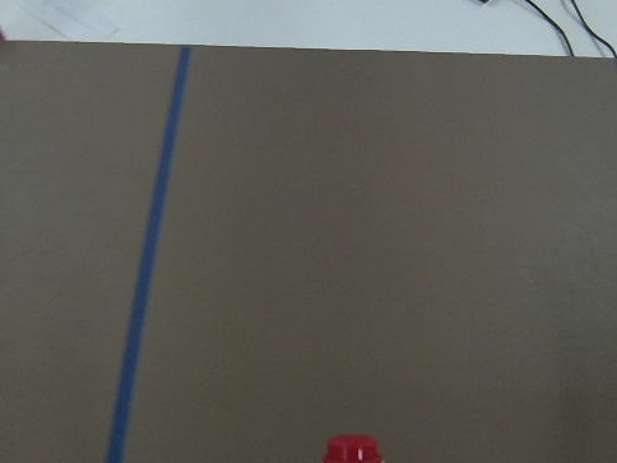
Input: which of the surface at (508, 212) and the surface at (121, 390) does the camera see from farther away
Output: The surface at (508, 212).
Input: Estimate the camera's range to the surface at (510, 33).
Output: 70.1 cm.
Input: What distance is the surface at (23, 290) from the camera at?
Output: 42.1 cm.
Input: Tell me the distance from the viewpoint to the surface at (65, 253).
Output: 43.5 cm.
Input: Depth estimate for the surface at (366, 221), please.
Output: 44.5 cm.
